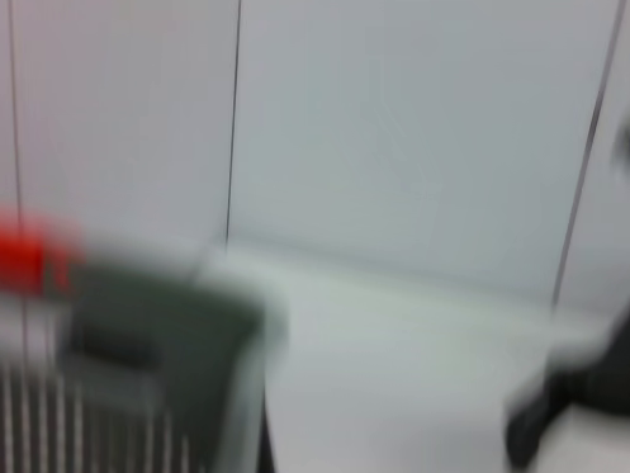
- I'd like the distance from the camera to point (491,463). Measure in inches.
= 21.0
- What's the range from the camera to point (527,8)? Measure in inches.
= 30.1
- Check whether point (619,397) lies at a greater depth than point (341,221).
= No.
